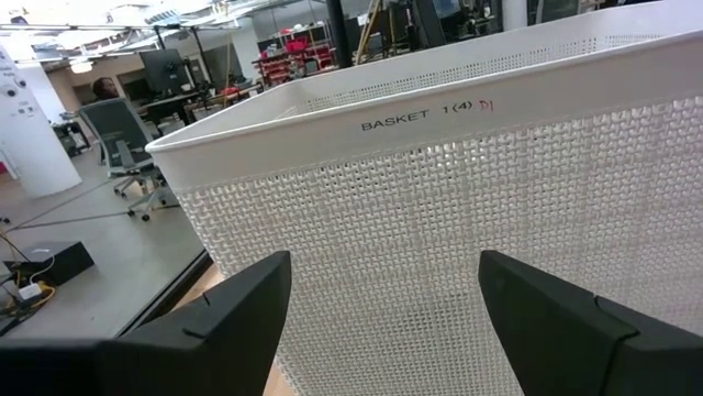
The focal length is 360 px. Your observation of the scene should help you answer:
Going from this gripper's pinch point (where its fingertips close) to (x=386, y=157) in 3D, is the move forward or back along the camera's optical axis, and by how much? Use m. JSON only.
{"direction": "forward", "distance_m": 0.042}

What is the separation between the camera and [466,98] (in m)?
0.136

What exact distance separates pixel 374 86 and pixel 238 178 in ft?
0.966

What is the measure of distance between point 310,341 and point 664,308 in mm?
181

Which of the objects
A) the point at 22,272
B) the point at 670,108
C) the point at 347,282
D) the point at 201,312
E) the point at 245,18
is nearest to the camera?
the point at 201,312

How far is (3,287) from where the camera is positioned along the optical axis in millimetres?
2514

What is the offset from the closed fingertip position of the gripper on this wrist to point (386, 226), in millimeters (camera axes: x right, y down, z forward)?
(5, -8, 57)

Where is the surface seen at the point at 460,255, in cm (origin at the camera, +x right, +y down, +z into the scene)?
(5.0, 2.6, 16.7)

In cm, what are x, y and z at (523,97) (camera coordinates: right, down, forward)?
(6.4, -3.9, 13.4)

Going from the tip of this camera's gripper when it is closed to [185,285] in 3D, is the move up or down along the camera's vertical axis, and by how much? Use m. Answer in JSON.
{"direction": "down", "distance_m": 0.092}

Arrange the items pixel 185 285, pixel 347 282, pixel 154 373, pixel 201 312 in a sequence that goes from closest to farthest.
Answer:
pixel 154 373, pixel 201 312, pixel 347 282, pixel 185 285

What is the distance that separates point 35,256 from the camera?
268.5cm

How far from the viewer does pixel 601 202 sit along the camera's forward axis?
0.498 feet

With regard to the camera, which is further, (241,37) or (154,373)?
(241,37)

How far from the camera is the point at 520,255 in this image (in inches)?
6.49

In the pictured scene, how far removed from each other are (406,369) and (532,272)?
13.9 centimetres

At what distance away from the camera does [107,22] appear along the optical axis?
16.113 ft

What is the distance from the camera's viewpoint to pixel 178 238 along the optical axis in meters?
2.892

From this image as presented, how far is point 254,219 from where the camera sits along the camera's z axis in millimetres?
168

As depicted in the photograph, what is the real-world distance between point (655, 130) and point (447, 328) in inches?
4.99

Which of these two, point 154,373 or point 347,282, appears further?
point 347,282

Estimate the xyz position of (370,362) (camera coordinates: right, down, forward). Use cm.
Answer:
(0.9, 9.1, 20.1)

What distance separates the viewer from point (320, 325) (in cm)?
19.3

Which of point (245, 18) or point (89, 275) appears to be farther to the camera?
point (245, 18)

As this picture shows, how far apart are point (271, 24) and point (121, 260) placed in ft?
13.622

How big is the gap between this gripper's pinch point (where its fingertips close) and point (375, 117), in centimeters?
6.2

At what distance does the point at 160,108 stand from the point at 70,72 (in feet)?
6.596
